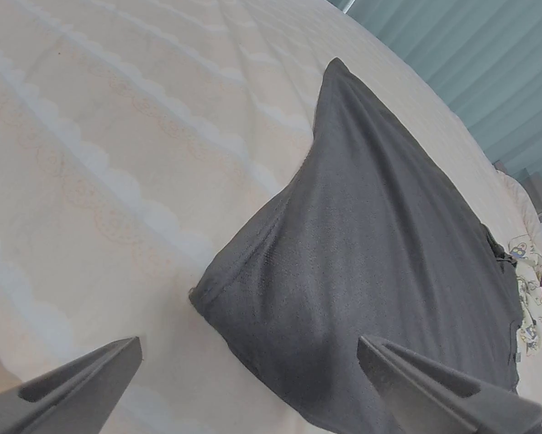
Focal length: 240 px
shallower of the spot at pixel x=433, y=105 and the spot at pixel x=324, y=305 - the spot at pixel x=324, y=305
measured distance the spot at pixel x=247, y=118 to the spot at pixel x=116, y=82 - 110 mm
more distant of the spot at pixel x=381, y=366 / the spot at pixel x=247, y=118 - the spot at pixel x=247, y=118
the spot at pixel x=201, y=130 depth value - 163 mm
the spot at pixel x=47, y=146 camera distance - 103 mm
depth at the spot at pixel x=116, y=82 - 146 mm
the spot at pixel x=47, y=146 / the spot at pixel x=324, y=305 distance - 197 mm
